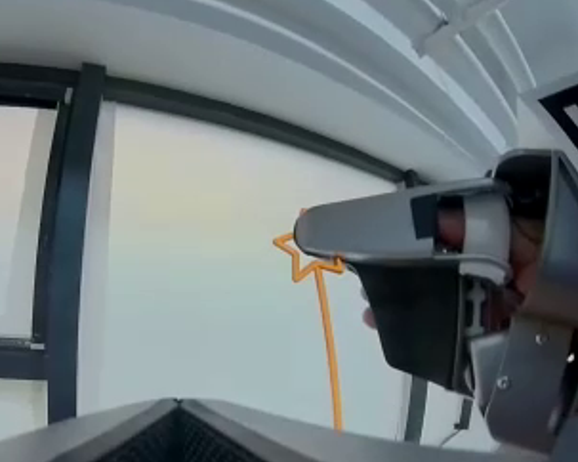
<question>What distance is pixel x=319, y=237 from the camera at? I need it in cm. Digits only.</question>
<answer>17.0</answer>
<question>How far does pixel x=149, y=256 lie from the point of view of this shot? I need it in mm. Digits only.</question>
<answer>766</answer>
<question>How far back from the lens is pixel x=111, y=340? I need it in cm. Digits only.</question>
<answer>64.9</answer>
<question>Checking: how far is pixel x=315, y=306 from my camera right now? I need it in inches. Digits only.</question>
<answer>44.5</answer>
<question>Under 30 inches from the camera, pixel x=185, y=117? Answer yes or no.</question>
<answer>no</answer>
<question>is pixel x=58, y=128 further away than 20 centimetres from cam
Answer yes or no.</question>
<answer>yes</answer>
